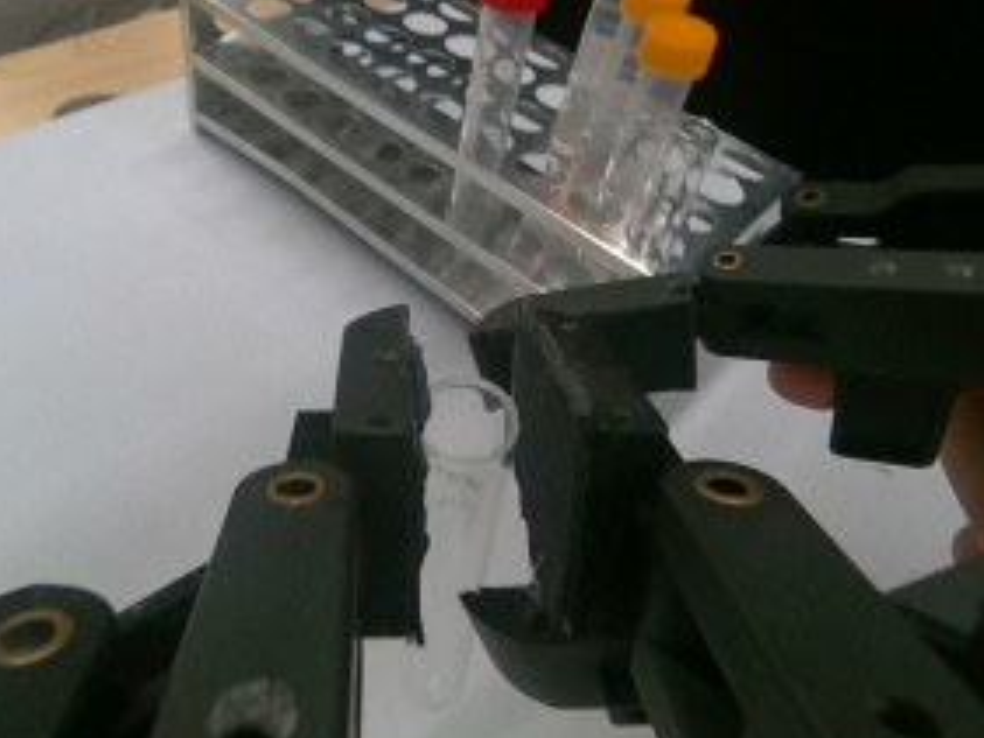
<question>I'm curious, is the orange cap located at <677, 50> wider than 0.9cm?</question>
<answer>yep</answer>
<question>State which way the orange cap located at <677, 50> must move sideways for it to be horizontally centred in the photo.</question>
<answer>left</answer>
